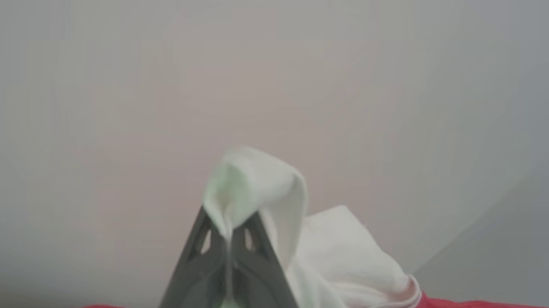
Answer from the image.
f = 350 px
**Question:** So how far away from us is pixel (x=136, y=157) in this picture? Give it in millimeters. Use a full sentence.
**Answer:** Relative to the camera, pixel (x=136, y=157) sits at a depth of 382 mm.

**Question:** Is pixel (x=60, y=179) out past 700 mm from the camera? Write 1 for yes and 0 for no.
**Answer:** 0

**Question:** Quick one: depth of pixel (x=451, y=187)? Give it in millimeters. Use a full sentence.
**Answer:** The distance between the lens and pixel (x=451, y=187) is 546 mm.

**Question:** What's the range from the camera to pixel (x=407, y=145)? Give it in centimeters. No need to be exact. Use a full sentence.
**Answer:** Pixel (x=407, y=145) sits 48 cm from the camera.

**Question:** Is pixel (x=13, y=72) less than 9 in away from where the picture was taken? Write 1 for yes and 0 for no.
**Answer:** 0

